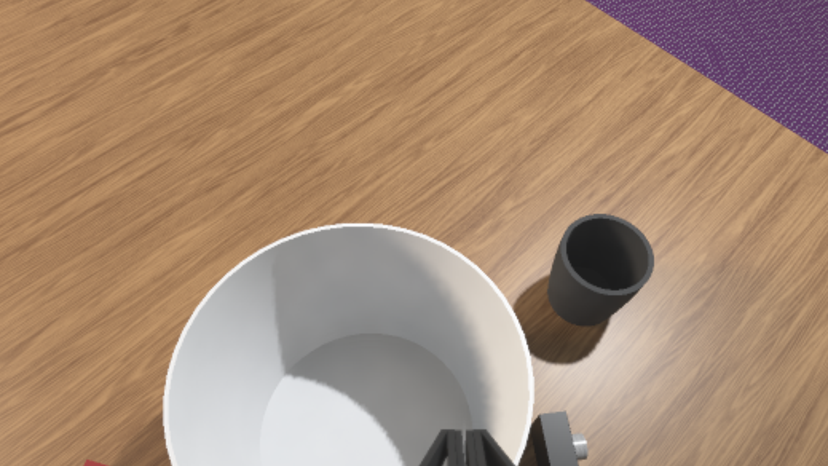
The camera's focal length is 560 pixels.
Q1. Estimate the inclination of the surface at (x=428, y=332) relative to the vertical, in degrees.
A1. 12 degrees.

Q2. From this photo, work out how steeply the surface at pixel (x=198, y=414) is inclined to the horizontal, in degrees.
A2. 85 degrees.

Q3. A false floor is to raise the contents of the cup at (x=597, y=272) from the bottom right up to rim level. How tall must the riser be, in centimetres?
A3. 8 cm.

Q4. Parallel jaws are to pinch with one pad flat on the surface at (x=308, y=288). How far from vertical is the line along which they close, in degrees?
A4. 83 degrees.

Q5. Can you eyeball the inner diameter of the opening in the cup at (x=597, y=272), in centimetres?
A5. 7 cm.

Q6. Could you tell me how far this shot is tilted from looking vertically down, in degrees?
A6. 33 degrees.

